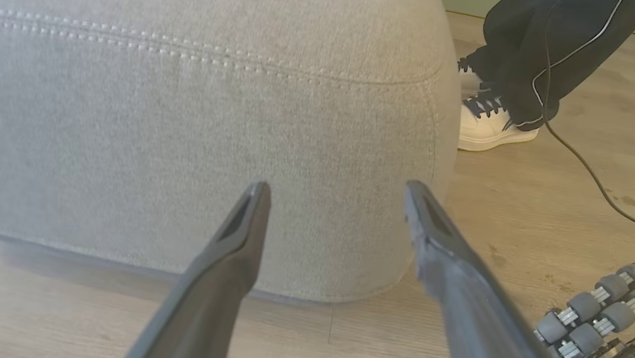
**Question:** Depth-wise, pixel [0, 294] or pixel [253, 3]: which comes first?
**Answer:** pixel [253, 3]

**Question:** Pixel [615, 210] closer than 16 in to the lens? Yes or no?
**Answer:** No.

**Question:** Tell me how far into the scene pixel [420, 128] sits, measured from the camera. (in inches)
**Answer:** 9.1

